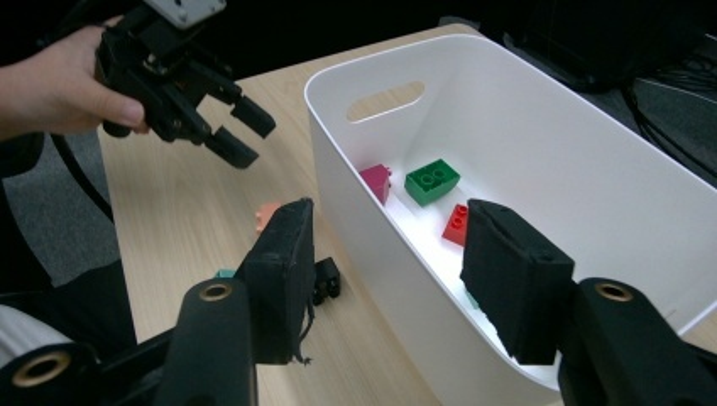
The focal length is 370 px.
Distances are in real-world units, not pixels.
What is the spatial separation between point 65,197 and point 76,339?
1055 millimetres

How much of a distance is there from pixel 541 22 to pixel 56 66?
1.850 meters

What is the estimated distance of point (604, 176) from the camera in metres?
0.271

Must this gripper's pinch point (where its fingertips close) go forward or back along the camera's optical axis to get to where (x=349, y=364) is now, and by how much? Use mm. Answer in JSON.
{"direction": "forward", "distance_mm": 176}

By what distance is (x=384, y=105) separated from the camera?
0.497m

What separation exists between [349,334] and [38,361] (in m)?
0.266

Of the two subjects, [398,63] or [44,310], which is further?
[44,310]

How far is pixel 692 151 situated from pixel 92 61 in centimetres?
186.5

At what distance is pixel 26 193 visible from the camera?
1.158 meters

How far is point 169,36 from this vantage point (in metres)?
0.253

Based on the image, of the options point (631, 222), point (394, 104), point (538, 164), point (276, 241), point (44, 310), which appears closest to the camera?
point (276, 241)

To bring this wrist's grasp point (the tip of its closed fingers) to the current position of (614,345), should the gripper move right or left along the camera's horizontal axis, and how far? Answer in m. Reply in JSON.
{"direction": "right", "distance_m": 0.030}

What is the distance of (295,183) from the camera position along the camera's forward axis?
40.4 cm

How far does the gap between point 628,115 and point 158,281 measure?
1819 millimetres

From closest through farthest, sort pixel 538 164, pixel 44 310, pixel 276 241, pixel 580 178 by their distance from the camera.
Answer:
pixel 276 241 < pixel 580 178 < pixel 538 164 < pixel 44 310

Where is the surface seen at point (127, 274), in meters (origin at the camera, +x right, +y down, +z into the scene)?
(-0.208, 0.066, 0.330)

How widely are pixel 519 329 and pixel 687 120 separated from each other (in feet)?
6.554

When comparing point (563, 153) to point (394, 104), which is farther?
point (394, 104)

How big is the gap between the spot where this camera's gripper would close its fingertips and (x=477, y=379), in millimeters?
121

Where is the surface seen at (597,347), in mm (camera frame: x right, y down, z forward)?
(38, 23, 58)

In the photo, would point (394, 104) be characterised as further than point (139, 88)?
Yes

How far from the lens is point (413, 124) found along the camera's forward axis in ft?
1.243

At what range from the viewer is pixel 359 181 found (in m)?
0.213

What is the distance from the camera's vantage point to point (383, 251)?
8.99 inches

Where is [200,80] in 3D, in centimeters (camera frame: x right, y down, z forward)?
(-13.6, -10.5, 31.5)

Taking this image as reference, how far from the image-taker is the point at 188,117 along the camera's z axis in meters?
0.279

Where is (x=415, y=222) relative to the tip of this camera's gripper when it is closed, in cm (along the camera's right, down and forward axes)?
(4.9, 1.4, 25.7)
